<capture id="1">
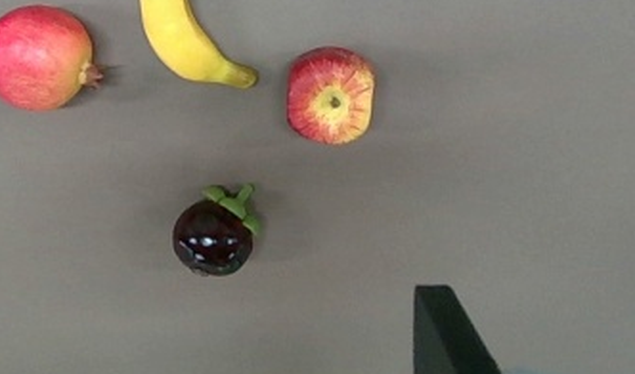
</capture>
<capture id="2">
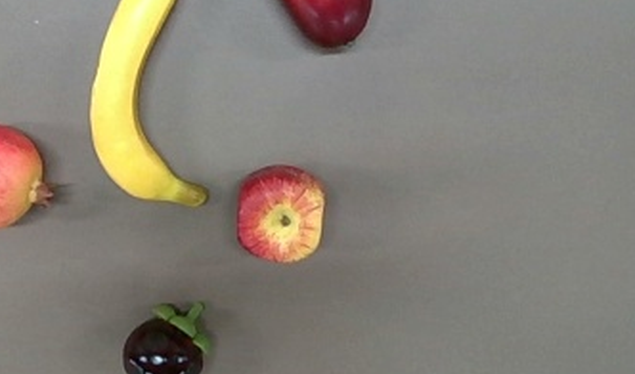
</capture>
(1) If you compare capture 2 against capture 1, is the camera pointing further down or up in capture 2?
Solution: up
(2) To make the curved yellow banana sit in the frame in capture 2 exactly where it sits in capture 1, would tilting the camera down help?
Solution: yes
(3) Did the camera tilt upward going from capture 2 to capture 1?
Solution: no
